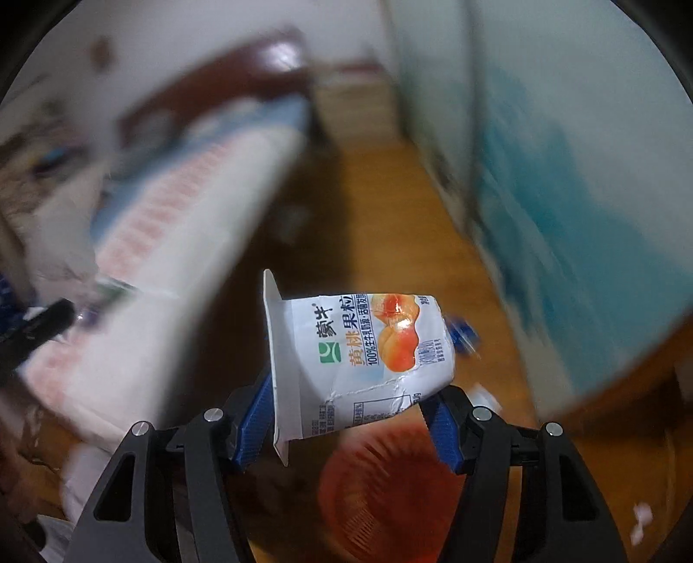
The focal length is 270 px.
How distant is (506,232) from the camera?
0.618m

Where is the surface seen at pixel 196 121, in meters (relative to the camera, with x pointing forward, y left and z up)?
(1.467, 1.128, 1.320)

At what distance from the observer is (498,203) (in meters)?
0.624

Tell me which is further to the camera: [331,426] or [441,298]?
[441,298]

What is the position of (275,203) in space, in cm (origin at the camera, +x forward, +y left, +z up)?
(65.4, 18.5, 24.2)

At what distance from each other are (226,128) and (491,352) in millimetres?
1672

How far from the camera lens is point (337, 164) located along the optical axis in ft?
5.071

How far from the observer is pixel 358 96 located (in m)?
1.350

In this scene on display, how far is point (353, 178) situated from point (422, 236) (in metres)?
0.627

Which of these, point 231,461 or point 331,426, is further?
point 331,426

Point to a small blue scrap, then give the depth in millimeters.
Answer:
(464, 334), 685 millimeters

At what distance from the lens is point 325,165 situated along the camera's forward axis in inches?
61.95

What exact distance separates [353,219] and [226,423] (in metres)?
1.145

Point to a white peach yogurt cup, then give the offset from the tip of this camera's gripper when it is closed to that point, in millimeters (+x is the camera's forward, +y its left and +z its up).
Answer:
(360, 360), offset (-44, -4, 16)

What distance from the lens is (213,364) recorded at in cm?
41.8

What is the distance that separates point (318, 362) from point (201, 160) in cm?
106.3

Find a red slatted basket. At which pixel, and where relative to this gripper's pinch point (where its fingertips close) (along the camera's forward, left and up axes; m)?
(390, 485), offset (0.362, -0.101, -0.398)

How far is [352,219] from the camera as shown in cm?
114.9

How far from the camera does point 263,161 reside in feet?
2.203

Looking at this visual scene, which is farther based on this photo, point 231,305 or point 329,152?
point 329,152
